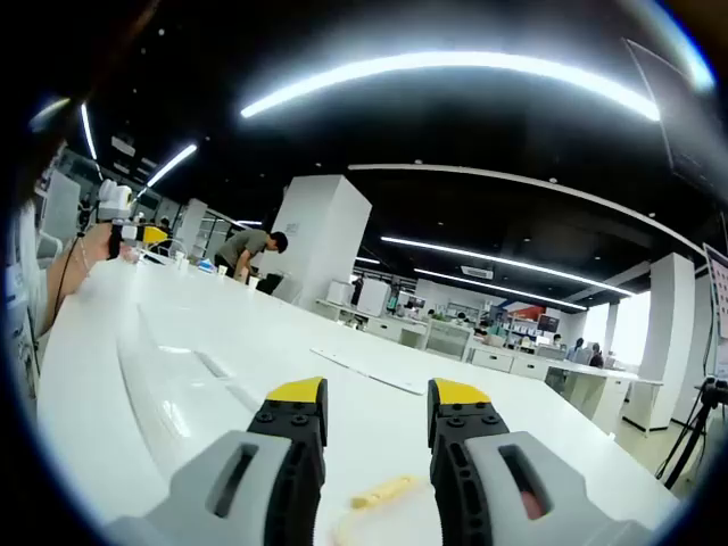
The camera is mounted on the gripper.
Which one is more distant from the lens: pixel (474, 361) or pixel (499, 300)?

pixel (499, 300)

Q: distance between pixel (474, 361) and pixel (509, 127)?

7.4 ft

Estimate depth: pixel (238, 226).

15.9 ft

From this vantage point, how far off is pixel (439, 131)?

6.8 ft

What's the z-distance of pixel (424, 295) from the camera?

16.2 ft

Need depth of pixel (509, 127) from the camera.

5.5 ft

